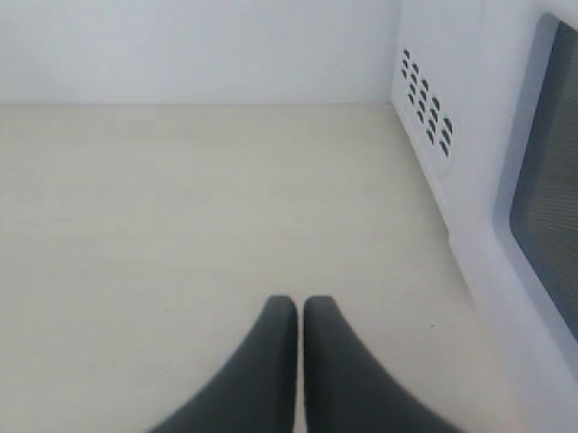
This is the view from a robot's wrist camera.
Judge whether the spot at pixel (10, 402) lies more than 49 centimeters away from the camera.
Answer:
No.
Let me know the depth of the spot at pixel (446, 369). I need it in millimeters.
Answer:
363
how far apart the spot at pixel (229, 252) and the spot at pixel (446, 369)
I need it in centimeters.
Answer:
18.9
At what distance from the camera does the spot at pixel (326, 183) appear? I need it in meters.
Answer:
0.553
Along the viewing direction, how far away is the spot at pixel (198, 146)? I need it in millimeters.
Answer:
620
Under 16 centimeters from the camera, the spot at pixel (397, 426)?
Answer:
Yes.
